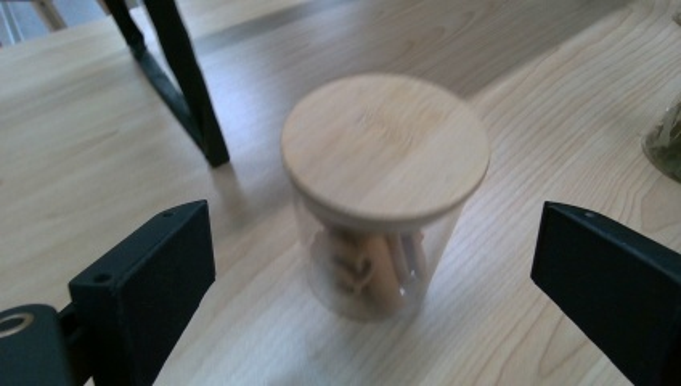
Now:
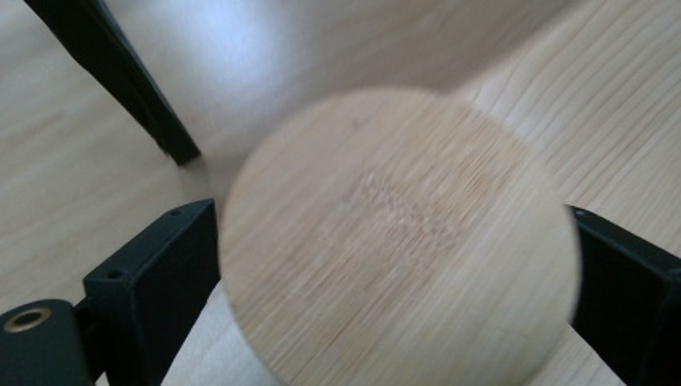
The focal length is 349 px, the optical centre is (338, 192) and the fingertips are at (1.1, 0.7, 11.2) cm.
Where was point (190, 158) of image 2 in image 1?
[221, 163]
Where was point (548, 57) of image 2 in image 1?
[496, 101]
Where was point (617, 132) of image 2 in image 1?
[549, 150]
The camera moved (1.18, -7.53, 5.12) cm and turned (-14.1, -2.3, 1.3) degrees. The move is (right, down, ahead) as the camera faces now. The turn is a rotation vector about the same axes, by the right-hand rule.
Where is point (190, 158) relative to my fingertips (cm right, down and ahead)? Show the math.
In image 1: (221, 163)
Lens distortion: small
With the camera's turn undone = (221, 163) rotated by (14.1, 2.3, -1.3) degrees = (229, 77)
Parallax in y = 77 − 158 = -81 px
Pixels from centre = 77 − 192 = -115 px
Depth = (focal length × move down − pixels from centre × move ahead) / parallax = (349 × (-7.53) − (-115) × 5.12) / (-81) = (-2627.97 − (-588.8)) / (-81) = -2039.17 / (-81) = 25.2 cm
Right of the camera = (x − centre x) × depth / focal length = (190 − 338) × 25.2 / 349 = -10.7 cm
Down from the camera = (y − centre y) × depth / focal length = (158 − 192) × 25.2 / 349 = -2.5 cm
Offset = (right, down, depth) − fingertips = (-10.7, -2.5, 25.2) − (1.1, 0.7, 11.2) = (-11.8, -3.2, 14.0) cm
Between the fingers? no
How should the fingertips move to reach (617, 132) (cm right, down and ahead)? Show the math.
In image 1: (549, 150)
Lens distortion: small
With the camera's turn undone = (549, 150) rotated by (14.1, 2.3, -1.3) degrees = (581, 50)
Parallax in y = 50 − 132 = -82 px
Pixels from centre = 50 − 192 = -142 px
Depth = (focal length × move down − pixels from centre × move ahead) / parallax = (349 × (-7.53) − (-142) × 5.12) / (-82) = (-2627.97 − (-727.04)) / (-82) = -1900.93 / (-82) = 23.2 cm
Right of the camera ≈ 18.8 cm
Down from the camera ≈ -4.0 cm
Offset = (right, down, depth) − fingertips = (18.8, -4.0, 23.2) − (1.1, 0.7, 11.2) = (17.7, -4.7, 12.0) cm
Between the fingers? no
